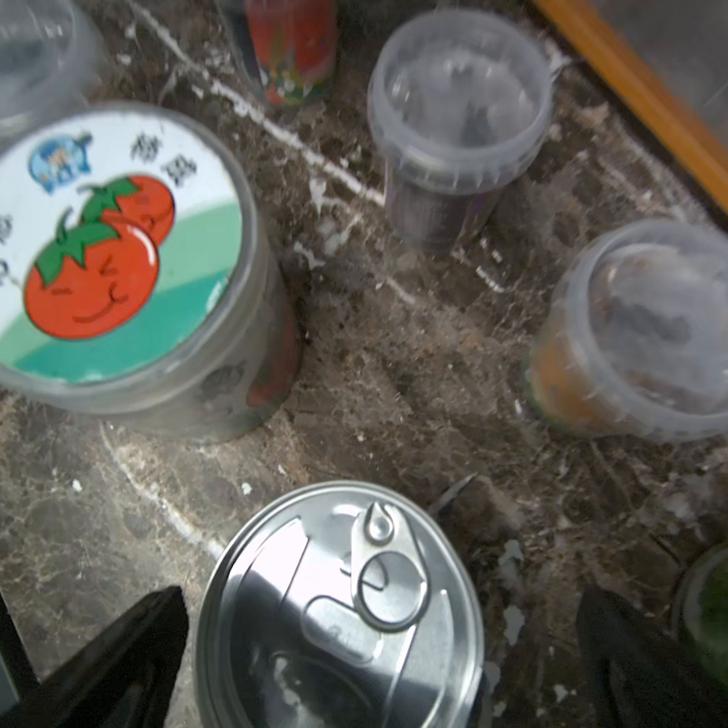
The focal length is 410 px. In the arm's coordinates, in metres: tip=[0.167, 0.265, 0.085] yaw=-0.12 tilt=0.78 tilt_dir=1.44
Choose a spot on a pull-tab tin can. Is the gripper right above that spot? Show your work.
Pull-tab tin can: at (342, 616)
Spot straight below the gripper: (378, 597)
Error right in the picture ~ -0.009 m
Error up in the picture ~ -0.005 m
Picture right, in the arm's axes = (cos(yaw), sin(yaw)) = (cos(-0.12), sin(-0.12)) = (0.993, -0.120)
Picture up, in the arm's axes = (-sin(yaw), cos(yaw)) = (0.120, 0.993)
Move = error right * picture right + error up * picture up = -0.009 * (0.993, -0.120) + (-0.005) * (0.120, 0.993) = (-0.010, -0.004) m
Target = tip + move = (0.167, 0.265) + (-0.010, -0.004) = (0.157, 0.261) m
Distance to move = sqrt((-0.010)**2 + (-0.004)**2) = 0.011 m
Lined up (within 0.02 m)? 0.011 < 0.02, so yes
